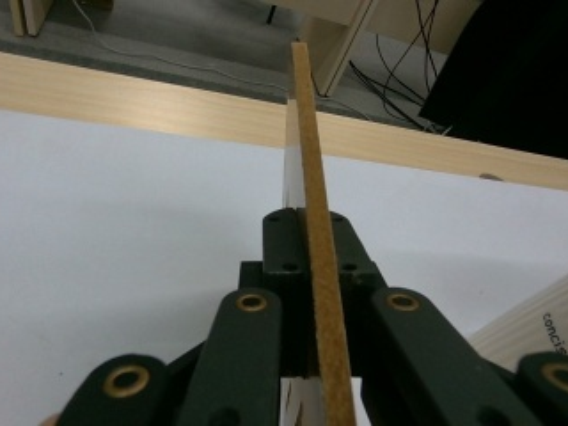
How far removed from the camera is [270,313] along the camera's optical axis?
0.223 ft

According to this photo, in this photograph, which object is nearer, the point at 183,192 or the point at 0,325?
the point at 0,325

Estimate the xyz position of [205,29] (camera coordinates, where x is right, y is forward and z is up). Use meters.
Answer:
(-0.382, 1.835, 0.885)

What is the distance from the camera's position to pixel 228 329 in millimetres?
64

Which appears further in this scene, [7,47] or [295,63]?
[7,47]

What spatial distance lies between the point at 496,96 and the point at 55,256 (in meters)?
1.558

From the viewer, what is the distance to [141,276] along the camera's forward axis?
208 mm

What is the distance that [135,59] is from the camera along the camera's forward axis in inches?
58.53

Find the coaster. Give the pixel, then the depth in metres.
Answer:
[313, 178], 0.086 metres

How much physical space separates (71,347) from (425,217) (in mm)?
271

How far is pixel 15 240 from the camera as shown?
197mm

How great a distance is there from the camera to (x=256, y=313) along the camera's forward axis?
68 millimetres

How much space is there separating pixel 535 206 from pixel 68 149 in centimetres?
42.9

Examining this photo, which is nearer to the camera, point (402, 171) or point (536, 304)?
point (536, 304)

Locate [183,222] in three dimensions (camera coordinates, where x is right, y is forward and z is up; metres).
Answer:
(-0.063, 0.241, -0.006)

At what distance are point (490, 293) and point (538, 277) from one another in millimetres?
66

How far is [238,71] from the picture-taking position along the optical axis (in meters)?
1.686

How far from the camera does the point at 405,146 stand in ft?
1.418
